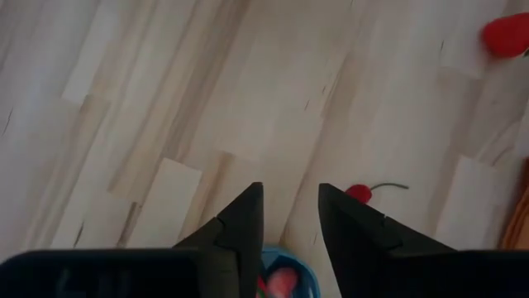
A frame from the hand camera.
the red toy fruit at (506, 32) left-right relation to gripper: right
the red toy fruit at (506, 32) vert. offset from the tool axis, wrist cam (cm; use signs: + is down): -7.5
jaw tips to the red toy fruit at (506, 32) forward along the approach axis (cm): 18.0
